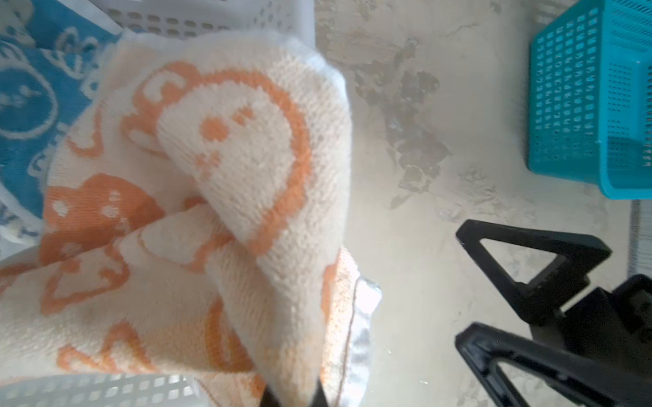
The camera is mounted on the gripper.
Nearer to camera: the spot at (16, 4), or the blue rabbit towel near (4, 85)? The blue rabbit towel near (4, 85).
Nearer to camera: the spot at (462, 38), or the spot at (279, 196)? The spot at (279, 196).
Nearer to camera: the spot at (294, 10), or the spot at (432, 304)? The spot at (294, 10).
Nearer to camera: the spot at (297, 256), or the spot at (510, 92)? The spot at (297, 256).
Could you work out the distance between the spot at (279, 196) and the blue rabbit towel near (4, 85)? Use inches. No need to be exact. 9 in.
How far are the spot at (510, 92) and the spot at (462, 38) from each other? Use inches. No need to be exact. 4 in.
